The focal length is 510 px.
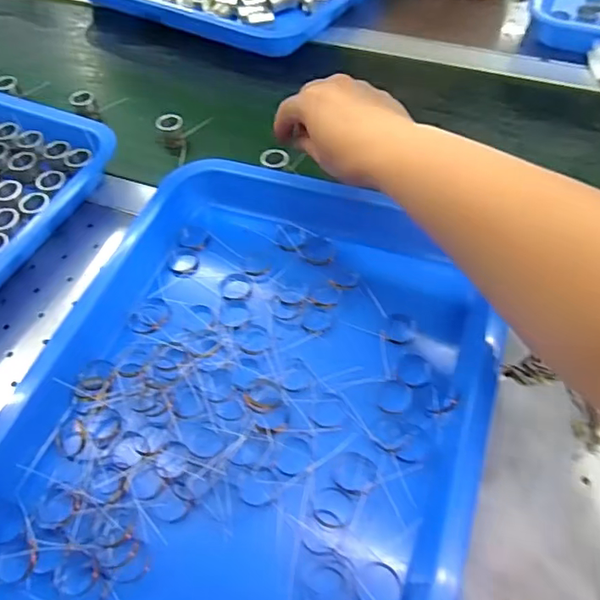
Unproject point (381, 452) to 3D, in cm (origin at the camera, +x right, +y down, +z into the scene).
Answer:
(5.4, 10.1, 32.6)

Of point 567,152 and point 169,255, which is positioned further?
point 567,152

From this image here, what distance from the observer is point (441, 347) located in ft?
1.204

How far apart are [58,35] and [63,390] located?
0.533m

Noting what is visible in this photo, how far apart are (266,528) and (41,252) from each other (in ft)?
1.010

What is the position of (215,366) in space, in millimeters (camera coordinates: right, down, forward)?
(-61, 50, 365)

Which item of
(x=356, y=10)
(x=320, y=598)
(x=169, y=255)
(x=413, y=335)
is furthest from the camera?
(x=356, y=10)

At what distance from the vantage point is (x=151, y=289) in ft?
1.350

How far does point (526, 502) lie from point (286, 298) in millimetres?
219

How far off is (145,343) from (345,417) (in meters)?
0.160

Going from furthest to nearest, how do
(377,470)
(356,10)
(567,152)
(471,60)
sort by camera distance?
(356,10), (471,60), (567,152), (377,470)

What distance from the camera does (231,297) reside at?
1.340 feet

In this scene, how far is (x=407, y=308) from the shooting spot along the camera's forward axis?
391 millimetres

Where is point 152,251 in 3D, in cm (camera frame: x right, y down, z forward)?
(-12.4, -3.9, 43.0)

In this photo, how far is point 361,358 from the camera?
0.371m

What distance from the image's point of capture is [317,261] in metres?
0.424

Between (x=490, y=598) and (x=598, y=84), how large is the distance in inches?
21.81

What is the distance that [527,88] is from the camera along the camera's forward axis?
60.2 cm

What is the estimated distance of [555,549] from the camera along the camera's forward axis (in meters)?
0.289

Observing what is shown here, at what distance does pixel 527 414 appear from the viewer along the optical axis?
32.9 centimetres

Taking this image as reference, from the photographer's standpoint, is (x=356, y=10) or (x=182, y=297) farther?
(x=356, y=10)

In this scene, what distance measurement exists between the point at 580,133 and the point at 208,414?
468 mm

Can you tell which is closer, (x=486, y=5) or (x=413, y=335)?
(x=413, y=335)
